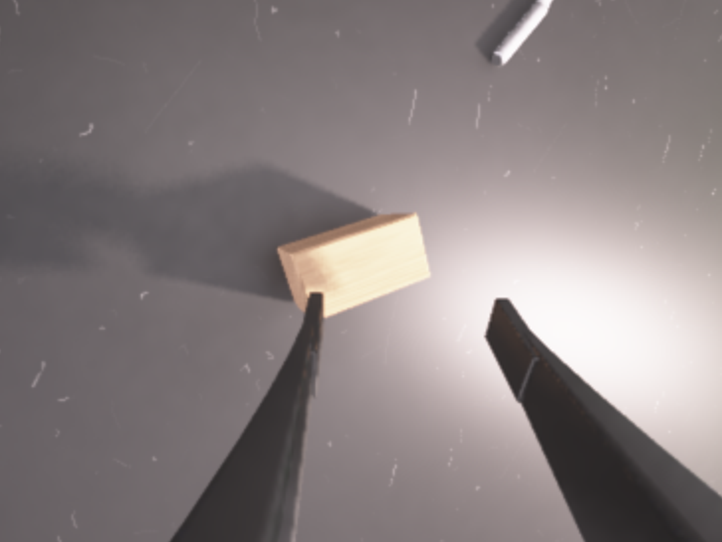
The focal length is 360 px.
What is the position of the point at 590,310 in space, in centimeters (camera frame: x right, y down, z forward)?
(16.7, 2.9, 26.4)

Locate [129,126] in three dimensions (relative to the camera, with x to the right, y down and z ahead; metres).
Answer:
(-0.095, -0.059, 0.147)

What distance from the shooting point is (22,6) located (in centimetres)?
13.1

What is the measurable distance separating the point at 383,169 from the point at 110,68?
12.4 cm

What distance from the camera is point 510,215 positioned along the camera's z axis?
8.87 inches

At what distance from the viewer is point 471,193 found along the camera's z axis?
0.212 metres

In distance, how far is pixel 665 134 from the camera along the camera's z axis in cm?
26.7

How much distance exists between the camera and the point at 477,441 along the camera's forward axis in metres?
0.241

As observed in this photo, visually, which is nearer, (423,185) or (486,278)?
(423,185)

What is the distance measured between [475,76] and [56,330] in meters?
0.238

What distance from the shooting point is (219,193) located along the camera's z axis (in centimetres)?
16.2

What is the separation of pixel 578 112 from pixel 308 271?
0.686ft

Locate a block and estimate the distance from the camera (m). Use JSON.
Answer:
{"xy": [356, 261], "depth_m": 0.150}

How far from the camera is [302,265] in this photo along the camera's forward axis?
142mm

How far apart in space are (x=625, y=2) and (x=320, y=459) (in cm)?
33.8

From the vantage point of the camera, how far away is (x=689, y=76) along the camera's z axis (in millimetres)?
268
